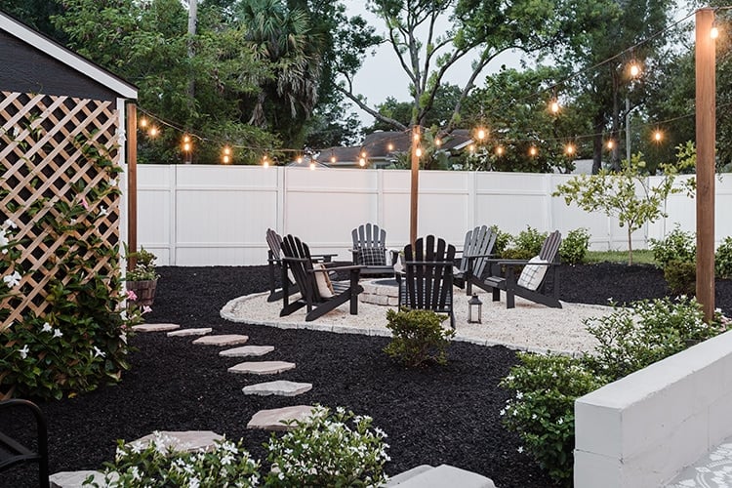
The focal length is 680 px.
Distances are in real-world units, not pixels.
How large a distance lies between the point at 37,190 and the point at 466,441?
2.61 meters

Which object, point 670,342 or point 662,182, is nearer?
point 670,342

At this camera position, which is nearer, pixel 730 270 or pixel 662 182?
pixel 730 270

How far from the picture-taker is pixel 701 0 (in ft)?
58.1

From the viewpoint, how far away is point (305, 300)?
681cm

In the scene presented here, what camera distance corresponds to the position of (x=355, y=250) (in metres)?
9.49

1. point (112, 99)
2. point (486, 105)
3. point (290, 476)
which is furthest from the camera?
point (486, 105)

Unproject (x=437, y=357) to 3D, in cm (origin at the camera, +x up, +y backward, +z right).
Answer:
(-77, -462, 49)

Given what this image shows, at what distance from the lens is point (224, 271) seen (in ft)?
35.2

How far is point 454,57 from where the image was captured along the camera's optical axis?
19.8 metres

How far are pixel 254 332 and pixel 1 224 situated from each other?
8.93 ft

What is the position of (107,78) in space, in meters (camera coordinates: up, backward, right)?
(1.00, -4.11, -1.56)

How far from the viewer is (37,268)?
3680 mm

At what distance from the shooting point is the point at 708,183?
4.65 metres

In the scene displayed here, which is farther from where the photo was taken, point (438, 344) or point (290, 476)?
point (438, 344)

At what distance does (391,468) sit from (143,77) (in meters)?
14.0

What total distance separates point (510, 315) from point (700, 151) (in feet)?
9.27

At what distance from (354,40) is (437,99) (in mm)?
7674

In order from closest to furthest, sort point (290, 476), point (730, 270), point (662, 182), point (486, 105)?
point (290, 476), point (730, 270), point (662, 182), point (486, 105)

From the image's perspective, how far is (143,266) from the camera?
25.1 ft

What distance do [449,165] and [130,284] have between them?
15200 mm

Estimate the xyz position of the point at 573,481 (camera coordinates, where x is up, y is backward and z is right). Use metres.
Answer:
(-0.89, -2.56, 0.78)

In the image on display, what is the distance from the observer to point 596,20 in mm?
19906
